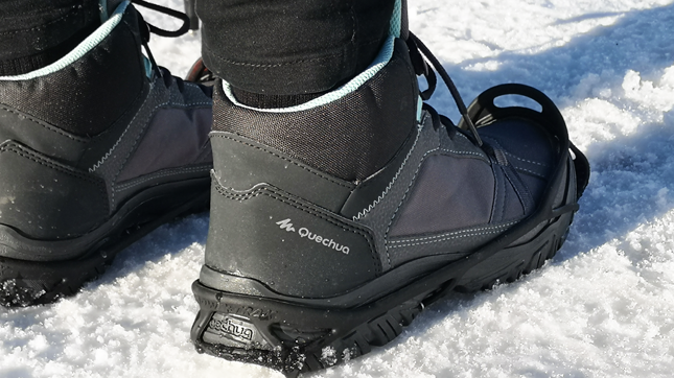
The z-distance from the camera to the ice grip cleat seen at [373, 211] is 63.9cm.
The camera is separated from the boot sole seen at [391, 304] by 65.8cm.
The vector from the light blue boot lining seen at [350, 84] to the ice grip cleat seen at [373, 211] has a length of 7.7cm.
